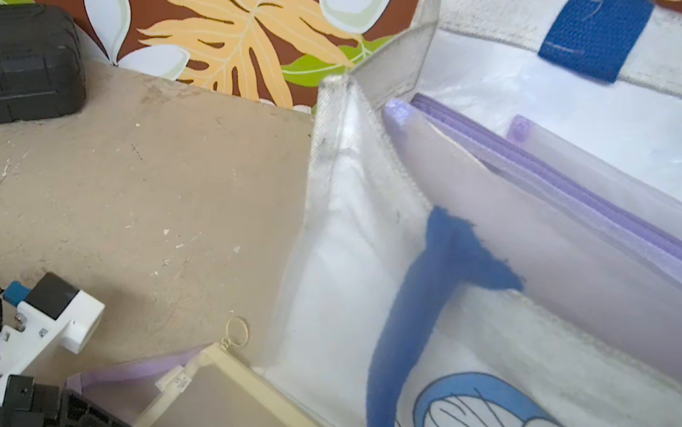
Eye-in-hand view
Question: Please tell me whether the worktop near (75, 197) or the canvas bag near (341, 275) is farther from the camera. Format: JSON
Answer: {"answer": "worktop"}

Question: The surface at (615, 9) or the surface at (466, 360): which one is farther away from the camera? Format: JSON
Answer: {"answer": "surface at (615, 9)"}

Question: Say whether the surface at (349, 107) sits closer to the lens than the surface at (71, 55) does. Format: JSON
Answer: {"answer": true}

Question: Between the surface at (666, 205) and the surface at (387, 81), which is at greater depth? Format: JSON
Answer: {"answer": "surface at (666, 205)"}

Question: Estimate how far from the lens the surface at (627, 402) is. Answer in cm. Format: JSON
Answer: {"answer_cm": 15}

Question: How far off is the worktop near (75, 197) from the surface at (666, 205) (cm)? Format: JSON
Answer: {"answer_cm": 45}

